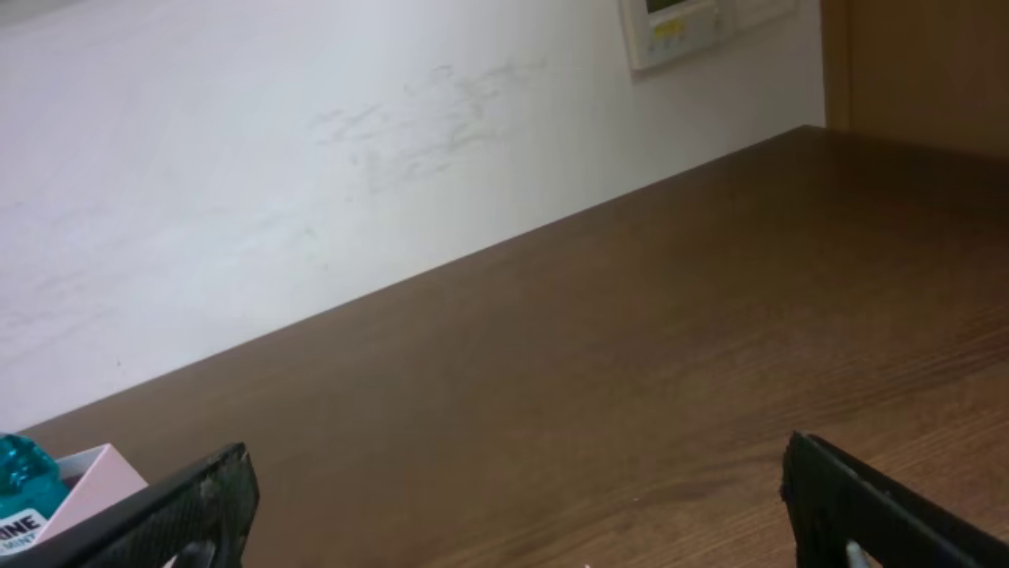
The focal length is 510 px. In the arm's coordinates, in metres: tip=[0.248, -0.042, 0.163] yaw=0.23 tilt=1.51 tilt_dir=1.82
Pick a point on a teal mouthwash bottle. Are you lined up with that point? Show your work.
Teal mouthwash bottle: at (33, 489)
Going straight down, the gripper lands: below the picture
Error right in the picture ≈ -0.284 m
Error up in the picture ≈ 0.121 m
Picture right, in the arm's axes = (cos(yaw), sin(yaw)) = (cos(0.23), sin(0.23)) = (0.974, 0.228)
Picture up, in the arm's axes = (-sin(yaw), cos(yaw)) = (-0.228, 0.974)
Move = error right * picture right + error up * picture up = -0.284 * (0.974, 0.228) + 0.121 * (-0.228, 0.974) = (-0.304, 0.053) m
Goal = tip + move = (0.248, -0.042) + (-0.304, 0.053) = (-0.056, 0.011) m
Length of the move = sqrt((-0.304)^2 + 0.053^2) = 0.309 m
Lined up (within 0.02 m)? 0.309 >= 0.02, so no
